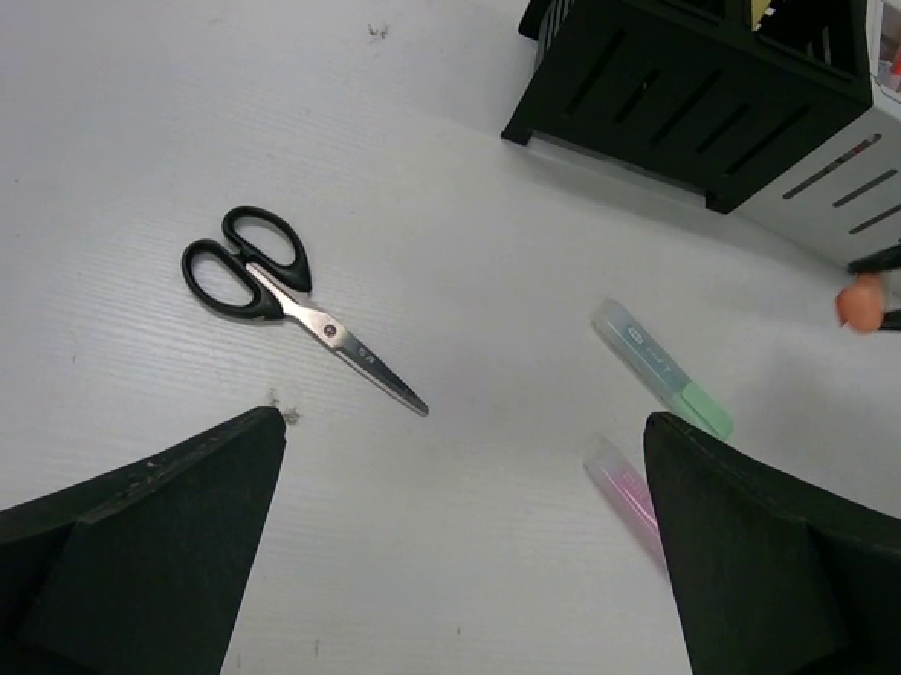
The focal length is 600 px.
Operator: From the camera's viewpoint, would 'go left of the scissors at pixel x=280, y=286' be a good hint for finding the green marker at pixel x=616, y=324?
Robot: no
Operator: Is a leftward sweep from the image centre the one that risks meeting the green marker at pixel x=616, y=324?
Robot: no
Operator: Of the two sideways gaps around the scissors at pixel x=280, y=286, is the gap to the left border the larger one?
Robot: no
